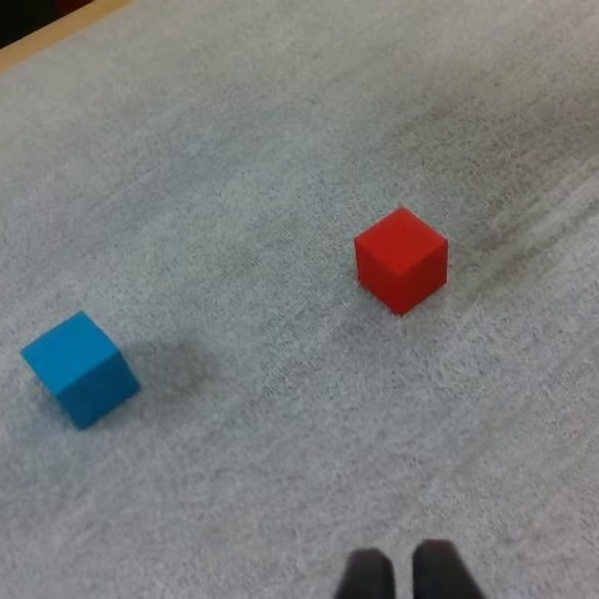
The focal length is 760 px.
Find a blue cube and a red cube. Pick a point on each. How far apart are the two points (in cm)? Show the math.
Blue cube: pixel (80, 367), depth ≈ 39.2 cm
Red cube: pixel (402, 260), depth ≈ 42.0 cm
Gap in the image plane ≈ 17.6 cm
Depth gap = 42.0 − 39.2 = 2.8 cm
Total distance = √(gap in the image plane² + depth gap²) = √(17.6² + 2.8²) = 17.8 cm
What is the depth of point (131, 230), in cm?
50.7
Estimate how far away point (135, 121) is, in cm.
58.3
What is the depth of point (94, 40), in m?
0.663
